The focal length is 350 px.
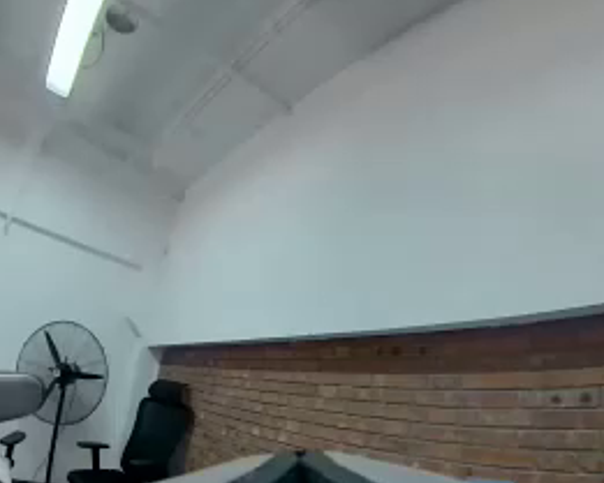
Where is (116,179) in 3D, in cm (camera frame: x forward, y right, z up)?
(331.8, -187.3, 66.6)

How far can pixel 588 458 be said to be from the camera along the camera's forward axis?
65.2cm

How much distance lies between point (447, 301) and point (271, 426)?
107.4 cm

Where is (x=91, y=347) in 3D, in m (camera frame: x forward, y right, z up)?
(2.334, -1.611, -0.780)

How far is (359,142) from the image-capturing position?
173.3 centimetres

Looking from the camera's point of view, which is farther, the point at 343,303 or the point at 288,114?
the point at 288,114

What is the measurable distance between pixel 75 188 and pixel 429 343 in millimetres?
3295

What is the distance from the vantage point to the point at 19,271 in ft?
8.006

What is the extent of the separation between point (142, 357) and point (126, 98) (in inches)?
87.68

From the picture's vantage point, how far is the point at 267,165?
2414 millimetres

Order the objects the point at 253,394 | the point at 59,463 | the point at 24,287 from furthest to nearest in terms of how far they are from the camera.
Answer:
1. the point at 24,287
2. the point at 59,463
3. the point at 253,394

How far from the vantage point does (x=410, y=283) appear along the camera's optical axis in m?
1.175

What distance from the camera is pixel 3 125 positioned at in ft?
8.536

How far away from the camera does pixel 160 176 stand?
3.566 meters

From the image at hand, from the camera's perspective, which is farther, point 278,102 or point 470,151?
point 278,102

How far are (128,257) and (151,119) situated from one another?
4.278 ft

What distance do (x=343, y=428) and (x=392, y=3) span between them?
6.937ft

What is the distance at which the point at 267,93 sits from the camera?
7.858 feet

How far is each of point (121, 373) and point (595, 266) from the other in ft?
10.678

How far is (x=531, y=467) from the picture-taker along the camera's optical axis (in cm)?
74.7

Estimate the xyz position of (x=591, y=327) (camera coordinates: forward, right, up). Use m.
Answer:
(0.800, 0.820, -0.221)

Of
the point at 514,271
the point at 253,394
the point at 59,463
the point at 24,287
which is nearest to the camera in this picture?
the point at 514,271

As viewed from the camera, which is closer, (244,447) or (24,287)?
(244,447)
